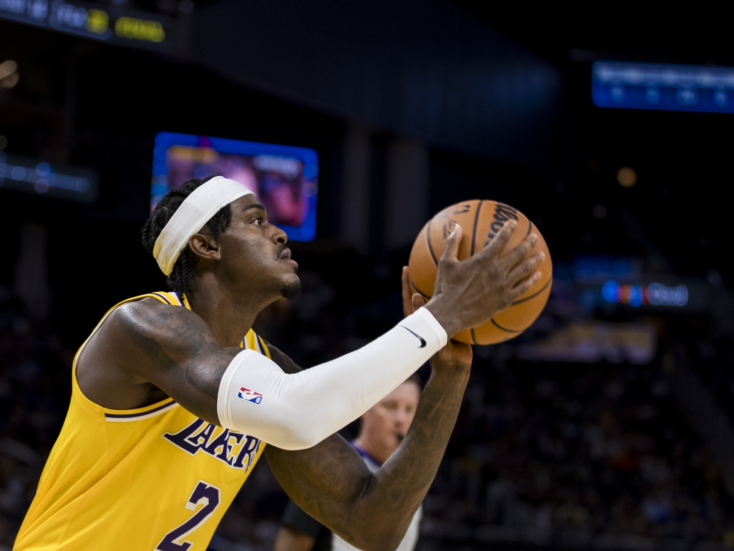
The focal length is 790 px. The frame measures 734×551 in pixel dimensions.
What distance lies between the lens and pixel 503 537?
9.85 metres

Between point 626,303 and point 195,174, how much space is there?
1029cm

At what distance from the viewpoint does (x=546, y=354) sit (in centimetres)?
1867

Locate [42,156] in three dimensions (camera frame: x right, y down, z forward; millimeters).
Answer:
(-5542, -2024, 13491)

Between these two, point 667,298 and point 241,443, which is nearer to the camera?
point 241,443

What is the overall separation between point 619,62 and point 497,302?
19040mm

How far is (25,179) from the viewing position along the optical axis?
12.9 metres

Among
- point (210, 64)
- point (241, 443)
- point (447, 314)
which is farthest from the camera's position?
point (210, 64)

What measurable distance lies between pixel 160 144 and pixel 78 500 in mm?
14810

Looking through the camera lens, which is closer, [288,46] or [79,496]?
[79,496]

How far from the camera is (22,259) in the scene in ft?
48.6

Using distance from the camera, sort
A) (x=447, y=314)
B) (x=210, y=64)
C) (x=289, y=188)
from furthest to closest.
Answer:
1. (x=289, y=188)
2. (x=210, y=64)
3. (x=447, y=314)

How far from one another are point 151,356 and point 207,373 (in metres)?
0.21

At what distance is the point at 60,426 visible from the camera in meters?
10.9

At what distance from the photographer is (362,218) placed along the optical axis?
18.0m

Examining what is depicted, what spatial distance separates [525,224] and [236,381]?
1.00m

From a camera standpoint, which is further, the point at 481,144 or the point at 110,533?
the point at 481,144

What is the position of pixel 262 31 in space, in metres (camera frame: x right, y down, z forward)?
(-1.78, -4.16, 13.44)

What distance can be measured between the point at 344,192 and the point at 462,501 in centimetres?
812

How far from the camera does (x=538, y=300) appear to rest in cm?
239

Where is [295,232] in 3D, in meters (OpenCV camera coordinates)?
(-1.58, -0.95, 17.47)

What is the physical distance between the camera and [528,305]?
235 centimetres

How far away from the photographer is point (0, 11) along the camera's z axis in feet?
35.7
